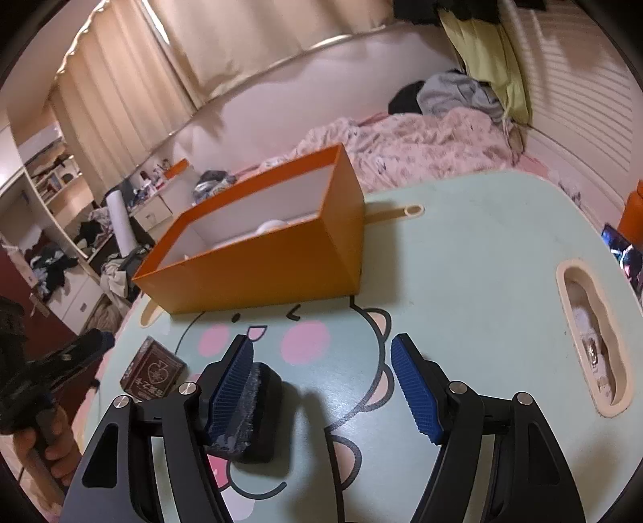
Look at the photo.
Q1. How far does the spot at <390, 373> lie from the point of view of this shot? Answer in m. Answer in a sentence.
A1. It's about 0.121 m away.

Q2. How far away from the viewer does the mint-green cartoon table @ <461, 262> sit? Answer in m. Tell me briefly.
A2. Roughly 0.149 m from the viewpoint.

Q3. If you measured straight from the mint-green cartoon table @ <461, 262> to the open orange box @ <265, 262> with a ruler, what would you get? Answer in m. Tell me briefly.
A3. 0.133 m

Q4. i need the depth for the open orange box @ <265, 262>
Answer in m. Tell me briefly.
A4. Estimated at 0.158 m.

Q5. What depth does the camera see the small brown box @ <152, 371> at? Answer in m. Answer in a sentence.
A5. I'd estimate 0.161 m.

